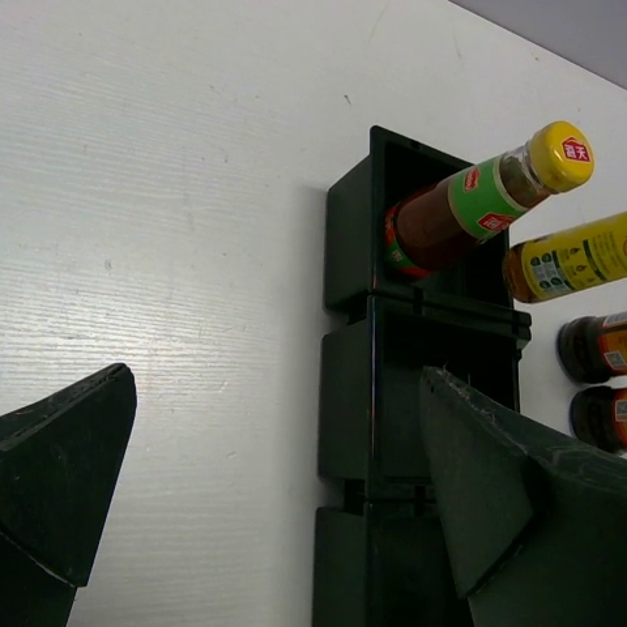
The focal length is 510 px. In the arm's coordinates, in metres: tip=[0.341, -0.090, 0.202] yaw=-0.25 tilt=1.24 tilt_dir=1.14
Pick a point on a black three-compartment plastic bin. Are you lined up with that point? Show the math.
Black three-compartment plastic bin: pixel (383, 575)
Spot straight below the gripper: (138, 429)
Gap right in the picture ≈ 0.122 m
Gap up in the picture ≈ -0.078 m
Picture right, in the arm's axes = (cos(yaw), sin(yaw)) = (cos(-0.25), sin(-0.25)) = (0.969, -0.247)
Picture up, in the arm's axes = (-sin(yaw), cos(yaw)) = (0.247, 0.969)
Move = gap right * picture right + gap up * picture up = 0.122 * (0.969, -0.247) + (-0.078) * (0.247, 0.969) = (0.099, -0.106) m
Goal = tip + move = (0.341, -0.090) + (0.099, -0.106) = (0.440, -0.196) m
Length of the move = sqrt(0.099^2 + (-0.106)^2) = 0.145 m
Lined up (within 0.02 m)? 0.145 >= 0.02, so no
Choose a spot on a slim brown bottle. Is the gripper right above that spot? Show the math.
Slim brown bottle: pixel (461, 212)
Spot straight below the gripper: (138, 429)
Gap right in the picture ≈ 0.135 m
Gap up in the picture ≈ 0.113 m
Picture right, in the arm's axes = (cos(yaw), sin(yaw)) = (cos(-0.25), sin(-0.25)) = (0.969, -0.247)
Picture up, in the arm's axes = (-sin(yaw), cos(yaw)) = (0.247, 0.969)
Move = gap right * picture right + gap up * picture up = 0.135 * (0.969, -0.247) + 0.113 * (0.247, 0.969) = (0.159, 0.076) m
Goal = tip + move = (0.341, -0.090) + (0.159, 0.076) = (0.500, -0.014) m
Length of the move = sqrt(0.159^2 + 0.076^2) = 0.176 m
Lined up (within 0.02 m)? 0.176 >= 0.02, so no
